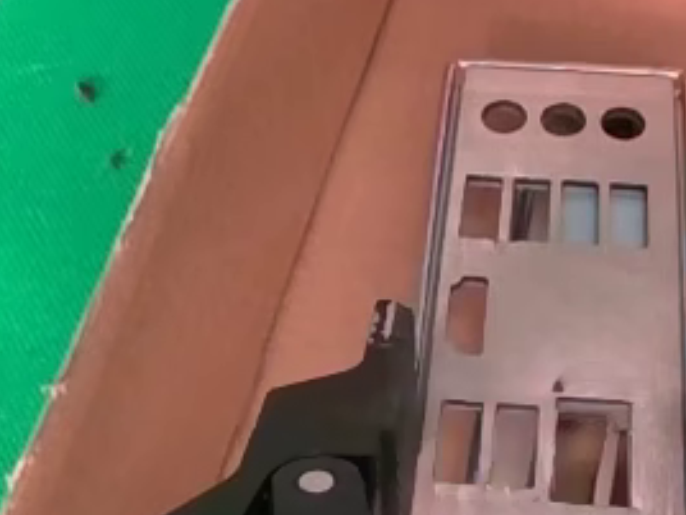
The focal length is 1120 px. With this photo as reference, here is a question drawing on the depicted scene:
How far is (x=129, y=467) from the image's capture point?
192 millimetres

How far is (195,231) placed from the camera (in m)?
0.203

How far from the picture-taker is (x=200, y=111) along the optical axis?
0.202 metres

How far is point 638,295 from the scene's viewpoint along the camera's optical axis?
0.167 metres

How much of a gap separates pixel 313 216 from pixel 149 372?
63 millimetres

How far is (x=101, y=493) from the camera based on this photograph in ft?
0.609

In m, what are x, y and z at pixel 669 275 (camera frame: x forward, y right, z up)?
(0.168, 0.051, -0.003)

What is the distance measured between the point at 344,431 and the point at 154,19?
17.4 centimetres

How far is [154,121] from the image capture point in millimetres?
268

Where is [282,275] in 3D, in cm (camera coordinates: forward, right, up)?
(23.4, -1.2, -0.4)

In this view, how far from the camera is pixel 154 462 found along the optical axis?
19.8cm

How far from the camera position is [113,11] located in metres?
0.287

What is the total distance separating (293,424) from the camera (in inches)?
5.35

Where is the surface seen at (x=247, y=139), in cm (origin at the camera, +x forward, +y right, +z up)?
(21.6, -1.7, 2.2)
